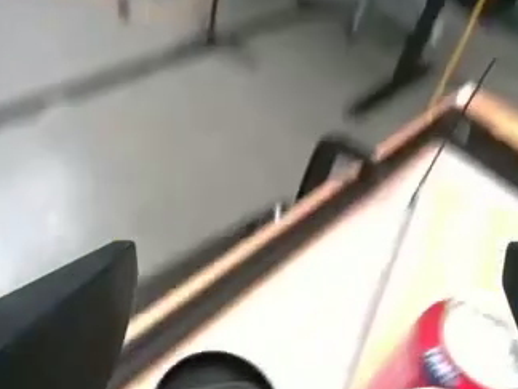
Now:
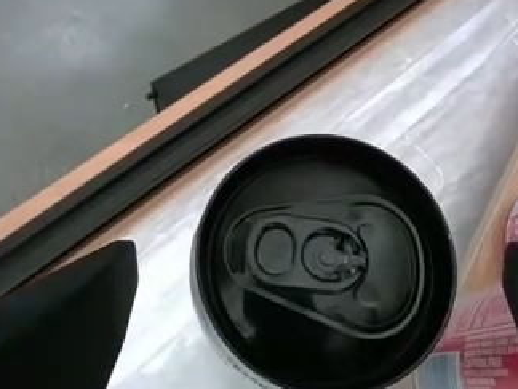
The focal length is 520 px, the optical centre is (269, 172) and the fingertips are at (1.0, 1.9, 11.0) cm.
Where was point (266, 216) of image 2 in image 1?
out of view
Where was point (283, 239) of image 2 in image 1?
out of view
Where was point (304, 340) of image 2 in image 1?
out of view
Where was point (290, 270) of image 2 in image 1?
out of view
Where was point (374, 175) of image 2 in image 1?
[244, 371]
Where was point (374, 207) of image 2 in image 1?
[243, 388]
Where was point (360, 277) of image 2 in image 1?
out of view
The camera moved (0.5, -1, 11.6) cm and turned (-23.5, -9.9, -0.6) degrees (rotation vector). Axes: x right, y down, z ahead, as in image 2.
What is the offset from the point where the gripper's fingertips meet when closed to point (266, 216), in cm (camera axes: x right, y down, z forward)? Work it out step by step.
Same point in image 1: out of view, so can't triangulate
Depth by eye ≈ 10.7 cm
Right of the camera = (x − centre x) × depth ÷ focal length = (266 − 269) × 10.7 ÷ 520 = -0.1 cm
Down from the camera = (y − centre y) × depth ÷ focal length = (216 − 172) × 10.7 ÷ 520 = 0.9 cm
From the fingertips = (right, down, depth) − fingertips = (-0.1, 0.9, 10.7) − (1.0, 1.9, 11.0) = (-1.1, -1.0, -0.3) cm
If I closed now, would that point be between the fingertips? maybe
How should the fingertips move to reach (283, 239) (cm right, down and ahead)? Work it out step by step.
Same point in image 1: out of view, so can't triangulate
Depth by eye ≈ 10.6 cm
Right of the camera = (x − centre x) × depth ÷ focal length = (283 − 269) × 10.6 ÷ 520 = 0.3 cm
Down from the camera = (y − centre y) × depth ÷ focal length = (239 − 172) × 10.6 ÷ 520 = 1.4 cm
From the fingertips = (right, down, depth) − fingertips = (0.3, 1.4, 10.6) − (1.0, 1.9, 11.0) = (-0.7, -0.5, -0.4) cm
If I closed now, would that point be between the fingertips? yes
